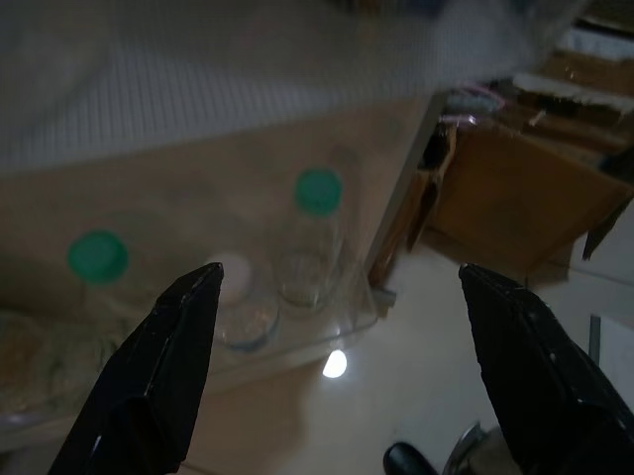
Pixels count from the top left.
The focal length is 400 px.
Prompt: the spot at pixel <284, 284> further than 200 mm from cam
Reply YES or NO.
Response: YES

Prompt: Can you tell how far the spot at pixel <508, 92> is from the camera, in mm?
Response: It's about 563 mm away.

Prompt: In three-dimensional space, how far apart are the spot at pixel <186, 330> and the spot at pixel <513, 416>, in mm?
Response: The distance is about 70 mm.

